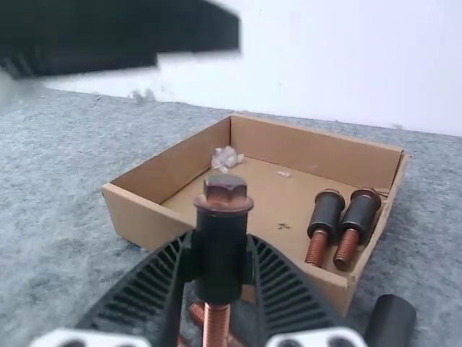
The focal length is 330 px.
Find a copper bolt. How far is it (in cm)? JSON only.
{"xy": [343, 256], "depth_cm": 19.4}
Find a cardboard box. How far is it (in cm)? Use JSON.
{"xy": [151, 207], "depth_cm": 18.9}
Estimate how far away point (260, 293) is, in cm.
9.3
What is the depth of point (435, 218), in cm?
24.4
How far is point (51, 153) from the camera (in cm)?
36.6
